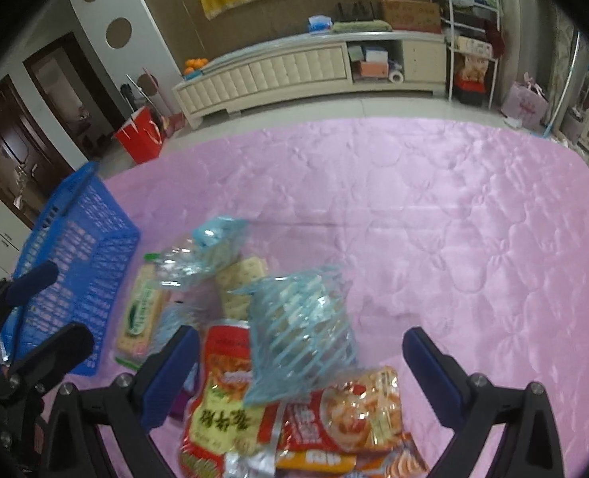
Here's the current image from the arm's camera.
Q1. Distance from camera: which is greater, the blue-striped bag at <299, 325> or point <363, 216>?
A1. Point <363, 216>

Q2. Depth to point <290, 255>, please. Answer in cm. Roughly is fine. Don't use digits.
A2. Twenty-one centimetres

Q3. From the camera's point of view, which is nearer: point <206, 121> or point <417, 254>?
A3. Point <417, 254>

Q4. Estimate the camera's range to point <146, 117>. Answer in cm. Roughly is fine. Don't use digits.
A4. One hundred thirty-five centimetres

